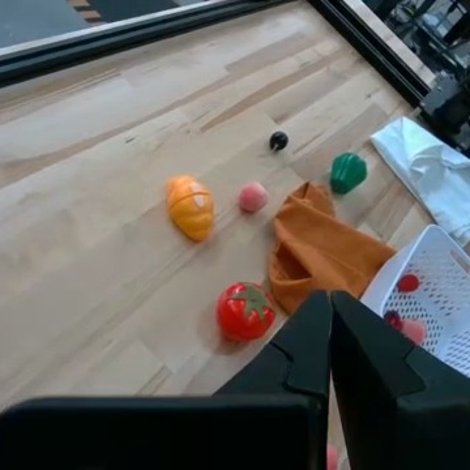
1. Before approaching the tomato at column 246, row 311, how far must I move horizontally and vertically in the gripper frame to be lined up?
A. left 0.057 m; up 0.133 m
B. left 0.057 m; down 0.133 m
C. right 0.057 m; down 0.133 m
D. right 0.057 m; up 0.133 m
B
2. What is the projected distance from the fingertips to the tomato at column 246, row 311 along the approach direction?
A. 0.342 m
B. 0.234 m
B
